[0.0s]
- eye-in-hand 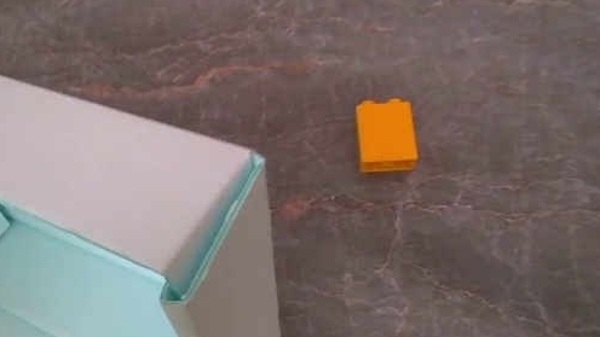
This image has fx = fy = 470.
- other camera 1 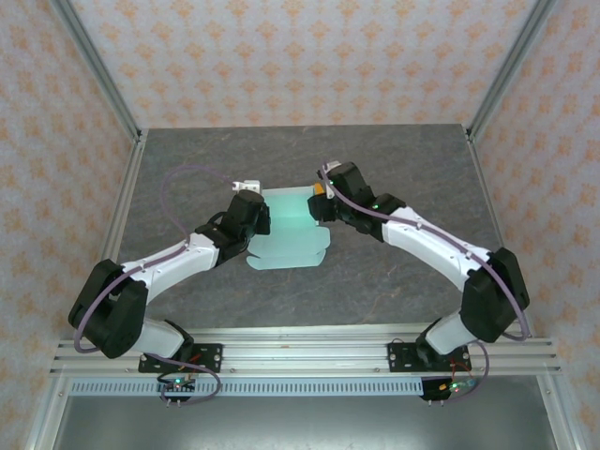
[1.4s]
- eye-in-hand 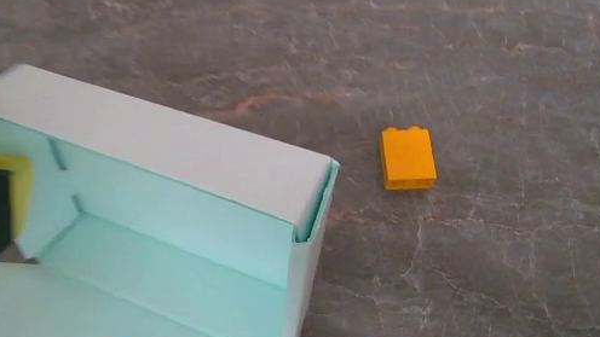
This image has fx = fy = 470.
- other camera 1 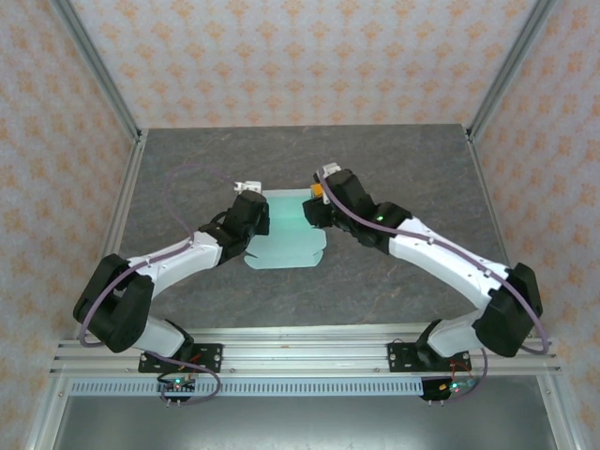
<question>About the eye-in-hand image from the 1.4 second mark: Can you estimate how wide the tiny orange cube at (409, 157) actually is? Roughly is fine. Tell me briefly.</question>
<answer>Best guess: 3 centimetres.</answer>
